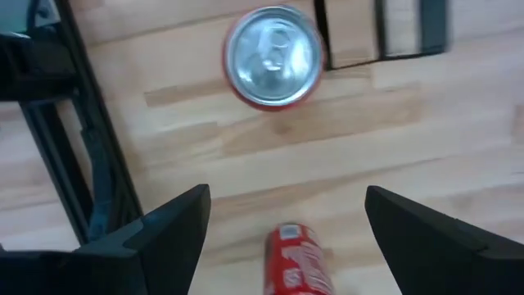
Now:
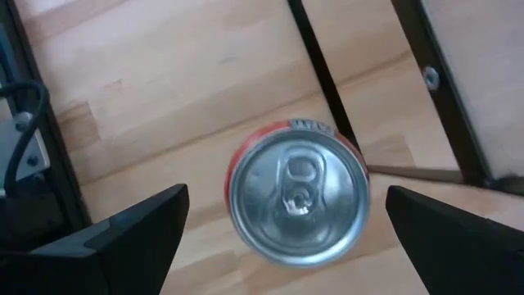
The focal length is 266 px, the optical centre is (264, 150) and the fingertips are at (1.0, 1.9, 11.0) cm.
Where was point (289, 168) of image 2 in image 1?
[270, 37]
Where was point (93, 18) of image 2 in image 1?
out of view
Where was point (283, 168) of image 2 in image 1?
[267, 36]
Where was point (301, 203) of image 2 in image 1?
[275, 63]
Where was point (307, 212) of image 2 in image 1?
[279, 69]
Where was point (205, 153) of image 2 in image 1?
[199, 36]
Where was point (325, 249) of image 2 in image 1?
[288, 96]
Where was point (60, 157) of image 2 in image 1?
[67, 16]
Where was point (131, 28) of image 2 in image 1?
out of view
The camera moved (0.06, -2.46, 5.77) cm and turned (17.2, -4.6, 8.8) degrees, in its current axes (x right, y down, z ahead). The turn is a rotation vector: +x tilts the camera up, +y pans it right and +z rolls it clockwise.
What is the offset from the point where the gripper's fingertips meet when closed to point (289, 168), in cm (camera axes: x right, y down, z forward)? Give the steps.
Match in image 1: (270, 37)
Lens distortion: small
Without the rotation = (270, 37) rotated by (-17.2, 4.6, -8.8) degrees = (280, 121)
Parallax in y = 121 - 168 = -47 px
Pixels from centre = 121 - 150 = -29 px
Depth = (focal length * move down - pixels from centre * move ahead) / parallax = (266 * (-2.46) - (-29) * 5.77) / (-47) = (-654.36 - (-167.33)) / (-47) = -487.03 / (-47) = 10.4 cm
Right of the camera = (x - centre x) * depth / focal length = (289 - 264) * 10.4 / 266 = 1.0 cm
Down from the camera = (y - centre y) * depth / focal length = (168 - 150) * 10.4 / 266 = 0.7 cm
Offset = (right, down, depth) - fingertips = (1.0, 0.7, 10.4) - (1.0, 1.9, 11.0) = (0.0, -1.2, -0.6) cm
Is that point where the fingertips would close? maybe
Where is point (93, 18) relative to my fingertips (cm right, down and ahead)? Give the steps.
Match in image 1: out of view, so can't triangulate
Estimated depth: about 24.2 cm
Right of the camera: about -15.7 cm
Down from the camera: about -12.2 cm
Offset = (right, down, depth) - fingertips = (-15.7, -12.2, 24.2) - (1.0, 1.9, 11.0) = (-16.7, -14.1, 13.2) cm
Is that point where the fingertips would close? no
